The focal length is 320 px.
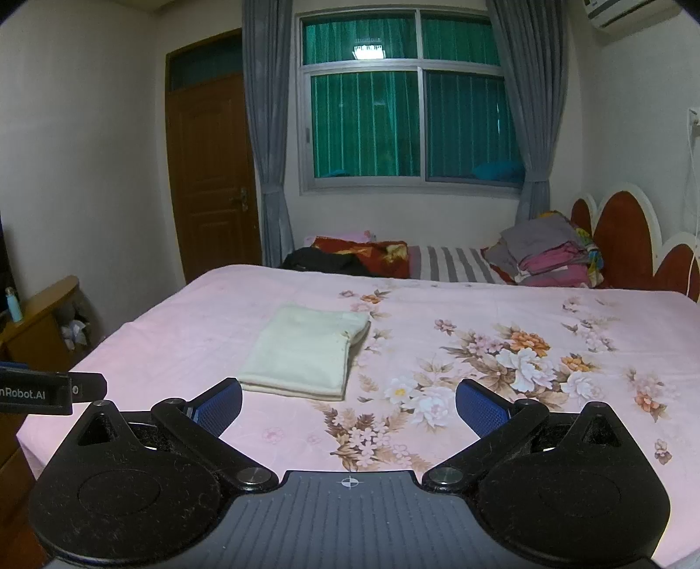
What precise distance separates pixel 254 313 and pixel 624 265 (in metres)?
1.827

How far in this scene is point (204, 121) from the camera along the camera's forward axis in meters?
2.197

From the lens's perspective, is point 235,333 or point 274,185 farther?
point 274,185

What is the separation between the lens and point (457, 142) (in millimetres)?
2048

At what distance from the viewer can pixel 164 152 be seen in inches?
92.83

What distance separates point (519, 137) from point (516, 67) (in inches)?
20.96

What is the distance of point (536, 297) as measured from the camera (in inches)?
32.32

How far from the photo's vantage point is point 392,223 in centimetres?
231.5

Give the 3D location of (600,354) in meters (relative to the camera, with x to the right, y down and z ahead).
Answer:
(0.566, 0.118, 0.557)

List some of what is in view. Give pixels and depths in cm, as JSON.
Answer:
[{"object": "stacked clothes", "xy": [547, 252], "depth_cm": 155.5}]

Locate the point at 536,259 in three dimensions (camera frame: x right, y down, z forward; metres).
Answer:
(1.046, -0.230, 1.570)

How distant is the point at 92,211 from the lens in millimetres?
1818

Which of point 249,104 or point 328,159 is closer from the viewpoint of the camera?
point 249,104

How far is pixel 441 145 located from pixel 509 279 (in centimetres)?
111.1

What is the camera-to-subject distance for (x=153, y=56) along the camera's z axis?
1.910 meters

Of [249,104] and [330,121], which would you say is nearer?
[249,104]

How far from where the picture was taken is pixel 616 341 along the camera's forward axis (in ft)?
1.916

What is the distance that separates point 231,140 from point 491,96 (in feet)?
6.589
